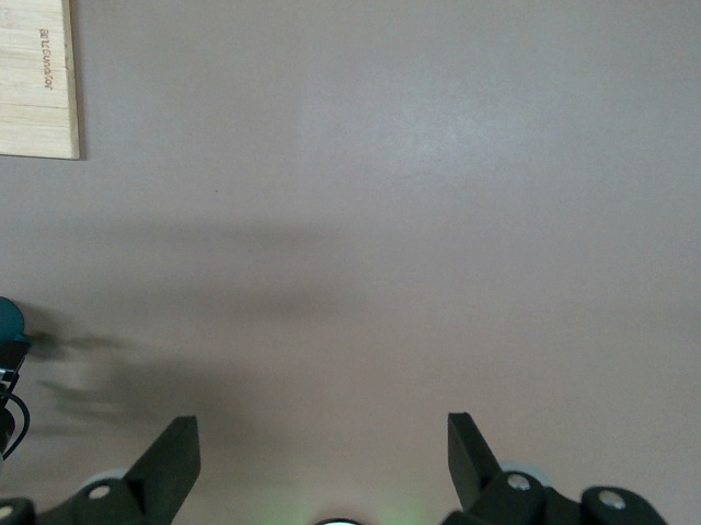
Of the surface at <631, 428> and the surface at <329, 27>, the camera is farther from the surface at <631, 428>.
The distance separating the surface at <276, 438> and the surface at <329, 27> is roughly 59 centimeters.
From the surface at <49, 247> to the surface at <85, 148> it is 15 centimeters.
